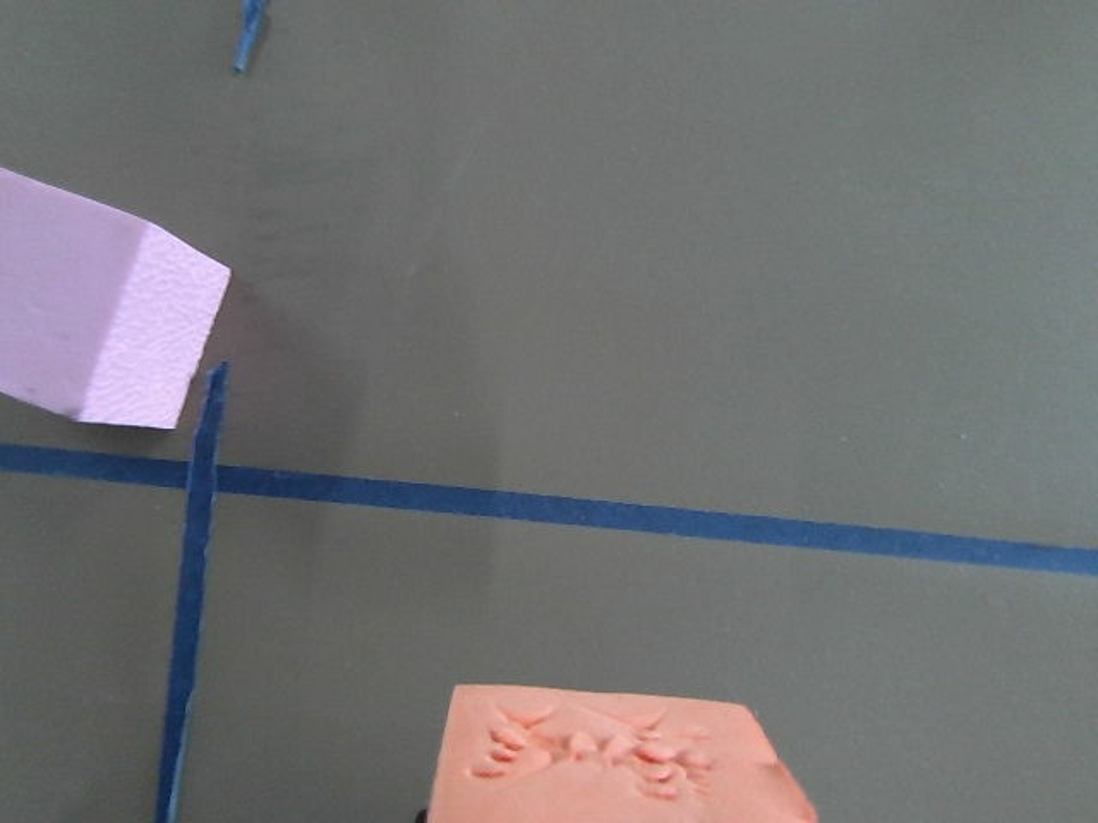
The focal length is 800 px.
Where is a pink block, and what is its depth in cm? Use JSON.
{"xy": [108, 300], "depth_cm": 22.3}
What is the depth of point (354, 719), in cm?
28.0
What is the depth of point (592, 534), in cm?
28.4
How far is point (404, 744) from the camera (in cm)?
28.0
